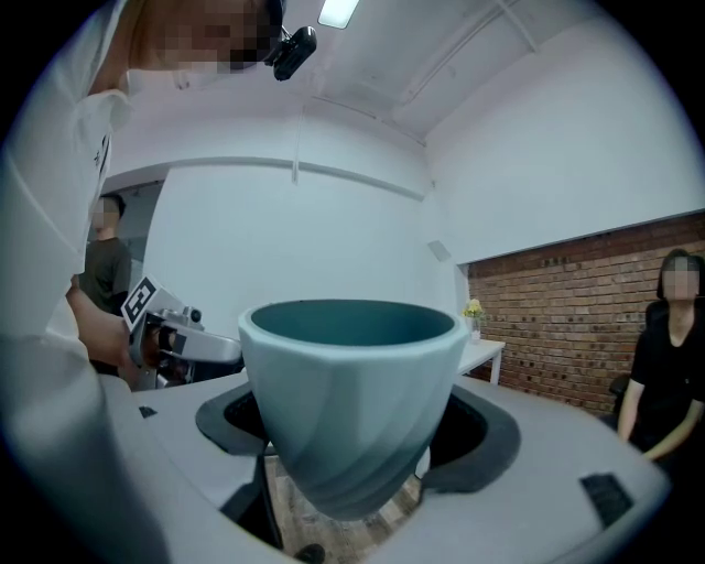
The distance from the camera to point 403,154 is 142.1cm.
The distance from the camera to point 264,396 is 6.2cm.
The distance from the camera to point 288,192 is 101.9cm.
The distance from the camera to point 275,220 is 97.7cm.
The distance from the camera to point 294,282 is 99.6cm.
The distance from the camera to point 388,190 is 135.9cm.
